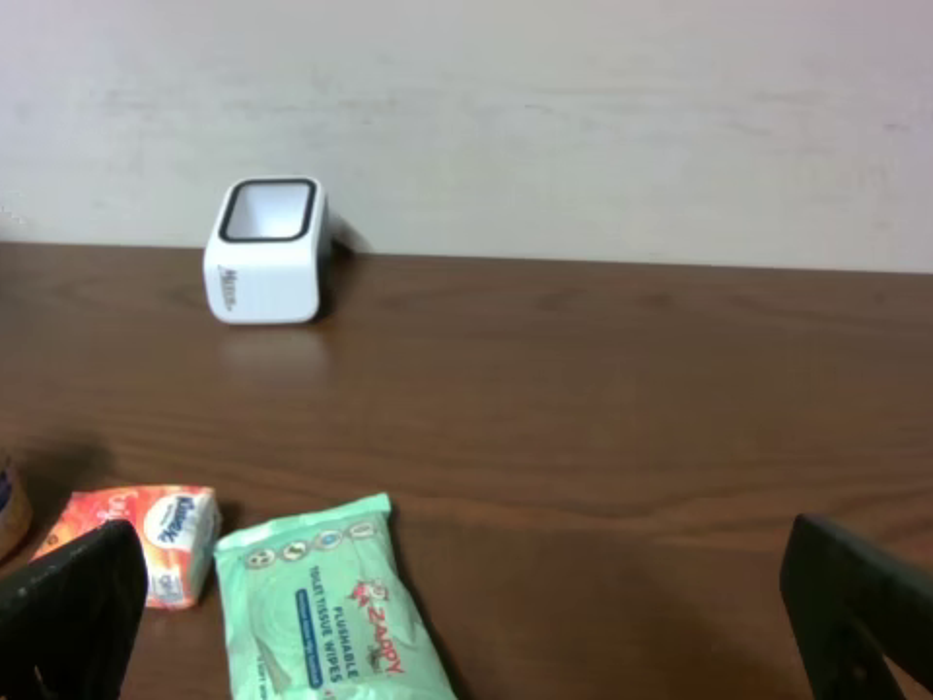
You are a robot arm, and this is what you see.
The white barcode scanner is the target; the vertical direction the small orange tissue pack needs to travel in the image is up.
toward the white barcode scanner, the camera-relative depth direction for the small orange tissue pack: farther
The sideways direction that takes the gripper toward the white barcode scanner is left.
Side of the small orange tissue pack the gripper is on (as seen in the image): right
